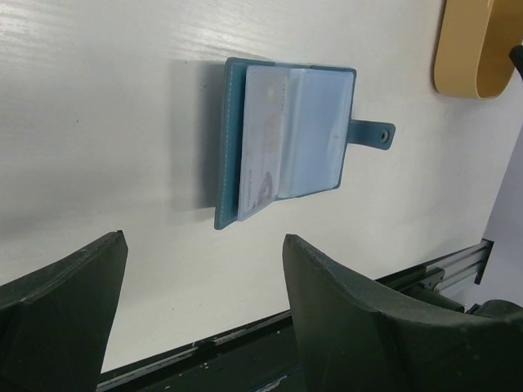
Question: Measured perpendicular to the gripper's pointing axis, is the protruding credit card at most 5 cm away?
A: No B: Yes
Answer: B

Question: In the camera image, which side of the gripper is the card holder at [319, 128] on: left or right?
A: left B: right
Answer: B

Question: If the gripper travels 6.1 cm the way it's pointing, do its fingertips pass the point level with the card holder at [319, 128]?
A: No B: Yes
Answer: A

